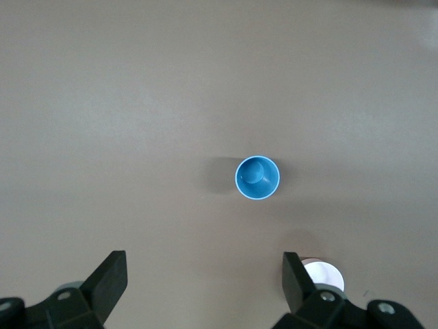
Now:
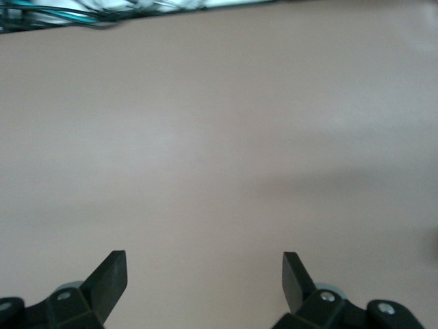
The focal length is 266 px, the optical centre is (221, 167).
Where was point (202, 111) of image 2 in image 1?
[243, 70]
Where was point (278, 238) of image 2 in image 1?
[290, 188]
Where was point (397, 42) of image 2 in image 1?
[409, 39]
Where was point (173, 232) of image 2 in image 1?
[201, 170]
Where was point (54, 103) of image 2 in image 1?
[113, 42]
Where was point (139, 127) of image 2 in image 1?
[187, 74]
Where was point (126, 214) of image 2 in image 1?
[162, 149]
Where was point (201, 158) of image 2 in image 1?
[236, 110]
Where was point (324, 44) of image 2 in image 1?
[352, 30]
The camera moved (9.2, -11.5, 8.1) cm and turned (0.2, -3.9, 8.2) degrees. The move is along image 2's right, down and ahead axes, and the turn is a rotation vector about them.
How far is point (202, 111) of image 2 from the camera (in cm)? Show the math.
In image 1: (243, 70)
Lens distortion: small
Without the rotation = (243, 70) rotated by (-0.2, 3.9, -8.2) degrees = (247, 67)
Disparity in x = 247 - 202 = 45 px
Pixels from centre = 247 - 221 = 26 px
Depth = (focal length · move right - pixels from centre · move ahead) / disparity = (266 · 9.2 - 26 · 8.1) / 45 = (2447.2 - 210.6) / 45 = 2236.6 / 45 = 49.7 cm
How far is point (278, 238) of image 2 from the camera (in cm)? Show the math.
In image 1: (290, 188)
Lens distortion: small
Without the rotation = (290, 188) rotated by (-0.2, 3.9, -8.2) degrees = (312, 178)
Disparity in y = 178 - 238 = -60 px
Pixels from centre = 178 - 167 = 11 px
Depth = (focal length · move down - pixels from centre · move ahead) / disparity = (266 · (-11.5) - 11 · 8.1) / (-60) = (-3059 - 89.1) / (-60) = -3148.1 / (-60) = 52.5 cm
